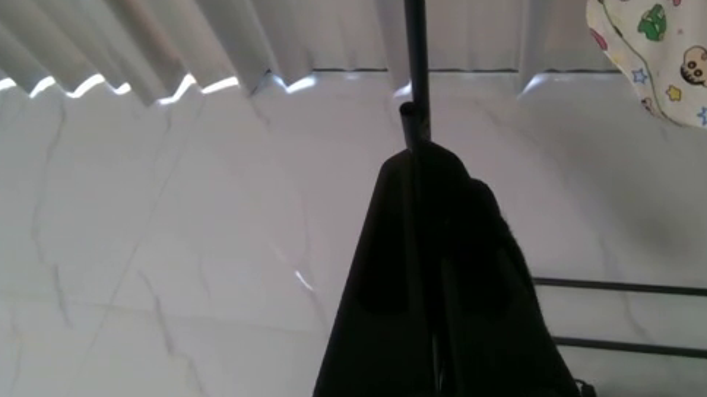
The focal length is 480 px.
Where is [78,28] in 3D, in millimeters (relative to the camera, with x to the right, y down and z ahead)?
(-863, -537, 1502)

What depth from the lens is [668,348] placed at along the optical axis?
3.410 ft

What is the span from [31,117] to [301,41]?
3.485 feet

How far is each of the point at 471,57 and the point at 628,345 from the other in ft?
2.966

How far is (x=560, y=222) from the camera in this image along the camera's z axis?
1.233m

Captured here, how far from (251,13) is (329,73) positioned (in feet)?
1.098

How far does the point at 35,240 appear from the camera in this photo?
1509 mm

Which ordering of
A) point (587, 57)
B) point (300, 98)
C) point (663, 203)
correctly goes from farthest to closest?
1. point (300, 98)
2. point (587, 57)
3. point (663, 203)

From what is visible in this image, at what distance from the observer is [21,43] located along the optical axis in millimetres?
1622

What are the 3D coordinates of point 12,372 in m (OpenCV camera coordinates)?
(-0.897, 0.459, 1.311)

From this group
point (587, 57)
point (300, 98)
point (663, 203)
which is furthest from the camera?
point (300, 98)

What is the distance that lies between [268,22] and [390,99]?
1.442ft

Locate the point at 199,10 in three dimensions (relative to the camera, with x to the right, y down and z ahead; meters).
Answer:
(-0.431, -0.530, 1.332)

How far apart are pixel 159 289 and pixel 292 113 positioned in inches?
26.17

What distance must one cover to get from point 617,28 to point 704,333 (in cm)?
82.8

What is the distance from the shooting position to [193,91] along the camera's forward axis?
65.95 inches

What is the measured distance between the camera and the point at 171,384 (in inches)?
47.82

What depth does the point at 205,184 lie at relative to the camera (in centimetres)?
149.3

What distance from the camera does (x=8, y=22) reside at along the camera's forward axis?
1.558 m

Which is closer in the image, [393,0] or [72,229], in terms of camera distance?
[393,0]

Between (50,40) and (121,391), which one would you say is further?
(50,40)

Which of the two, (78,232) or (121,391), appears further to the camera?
(78,232)

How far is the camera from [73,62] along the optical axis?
1.712m
